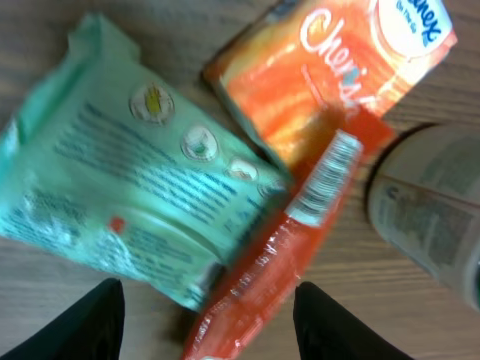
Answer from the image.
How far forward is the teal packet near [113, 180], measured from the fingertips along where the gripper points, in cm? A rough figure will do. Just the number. 2
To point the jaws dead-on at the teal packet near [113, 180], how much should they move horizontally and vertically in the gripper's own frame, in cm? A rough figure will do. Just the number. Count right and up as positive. [-3, 3]
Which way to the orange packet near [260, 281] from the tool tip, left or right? right
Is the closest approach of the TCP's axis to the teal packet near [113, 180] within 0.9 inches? nope
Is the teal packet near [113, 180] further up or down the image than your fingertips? up
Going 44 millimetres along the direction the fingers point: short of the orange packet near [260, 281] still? nope
